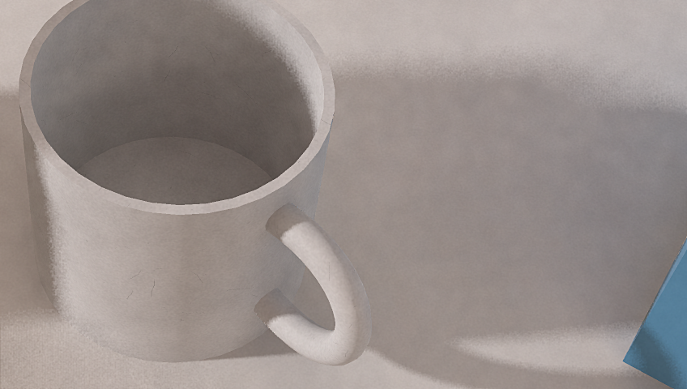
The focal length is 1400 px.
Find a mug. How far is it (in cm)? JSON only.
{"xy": [184, 143], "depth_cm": 45.9}
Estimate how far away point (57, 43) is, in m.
0.392
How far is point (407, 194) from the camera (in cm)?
46.2
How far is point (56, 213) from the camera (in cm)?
37.5
